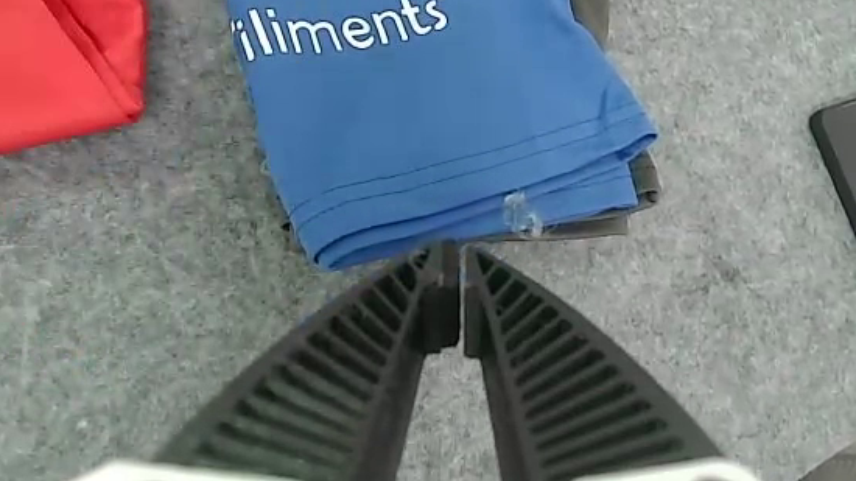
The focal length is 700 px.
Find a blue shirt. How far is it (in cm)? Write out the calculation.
Location: (416, 39)
Endpoints: (247, 89), (570, 1)
Size in pixels = sqrt((570 - 247)^2 + (89 - 1)^2) = 335 px
Actual size ≈ 14.0 cm
Depth = focal length * actual size / size in pixels = 700 * 14.0 / 335 = 29.3 cm
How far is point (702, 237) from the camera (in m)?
0.359
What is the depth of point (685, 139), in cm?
37.4
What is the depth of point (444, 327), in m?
0.127
